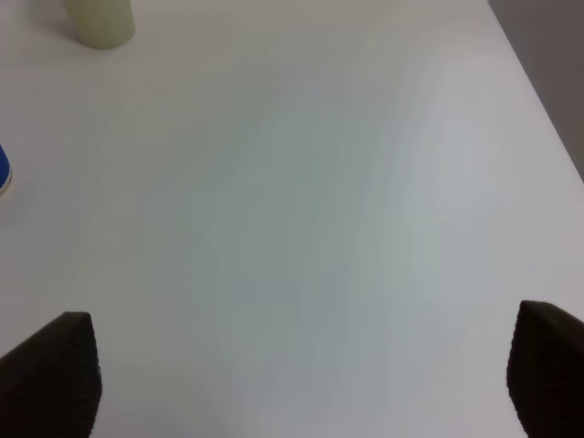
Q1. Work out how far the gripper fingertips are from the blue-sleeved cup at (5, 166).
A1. about 35.1cm

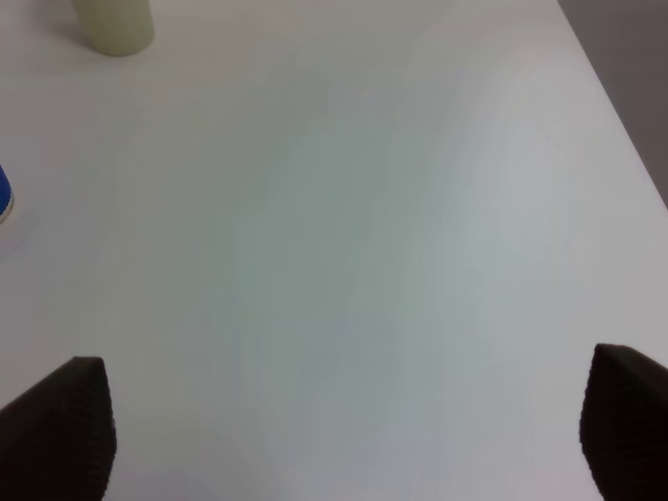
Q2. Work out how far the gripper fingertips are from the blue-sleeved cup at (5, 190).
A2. about 35.0cm

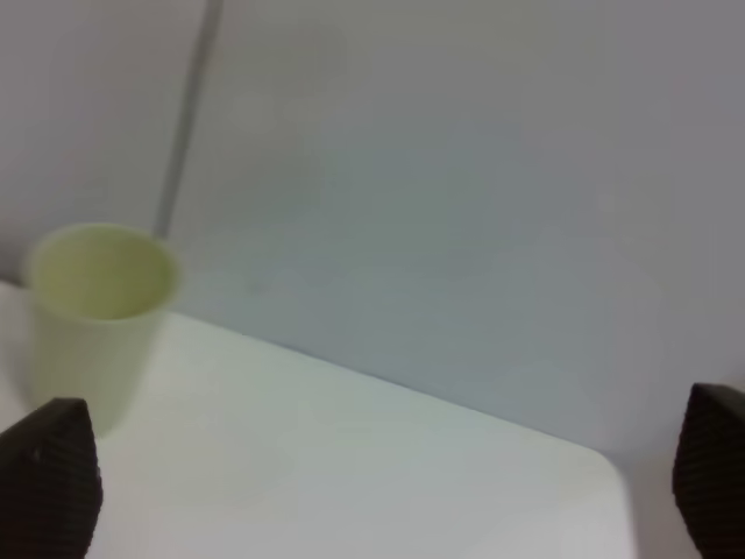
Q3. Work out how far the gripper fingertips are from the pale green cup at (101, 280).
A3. about 30.5cm

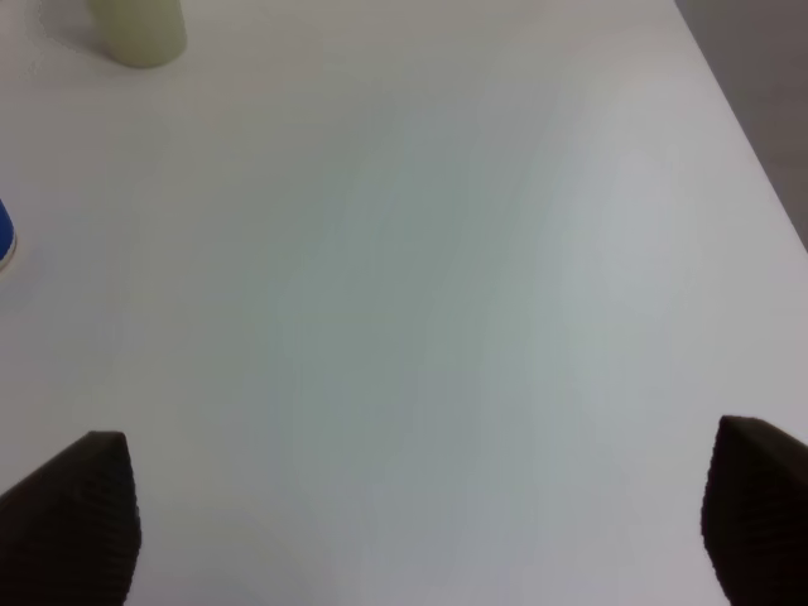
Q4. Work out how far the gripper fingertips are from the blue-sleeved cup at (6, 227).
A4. about 35.2cm

